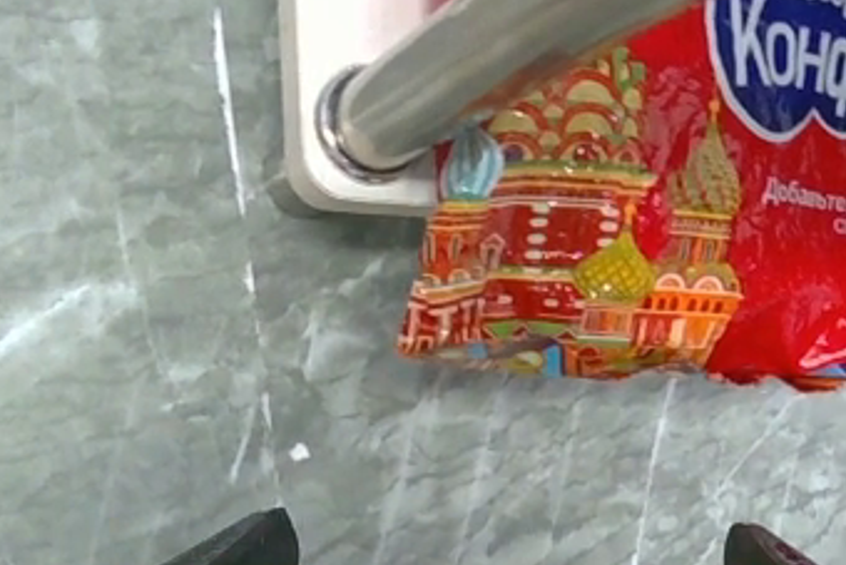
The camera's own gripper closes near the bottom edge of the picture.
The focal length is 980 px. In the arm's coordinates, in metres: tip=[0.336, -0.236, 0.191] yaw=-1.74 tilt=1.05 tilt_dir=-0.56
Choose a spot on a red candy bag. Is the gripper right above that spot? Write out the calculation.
Red candy bag: pixel (742, 200)
Going straight down, the gripper lands at: (212, 504)
Gap right in the image ≈ 0.114 m
Gap up in the image ≈ 0.086 m
Image right, in the arm's axes = (cos(yaw), sin(yaw)) = (cos(-1.74), sin(-1.74)) = (-0.168, -0.986)
Image up, in the arm's axes = (-sin(yaw), cos(yaw)) = (0.986, -0.168)
Move = gap right * image right + gap up * image up = 0.114 * (-0.168, -0.986) + 0.086 * (0.986, -0.168) = (0.066, -0.127) m
Target = tip + move = (0.336, -0.236) + (0.066, -0.127) = (0.402, -0.363) m
Length of the move = sqrt(0.066^2 + (-0.127)^2) = 0.143 m
Lined up (within 0.02 m)? 0.143 >= 0.02, so no
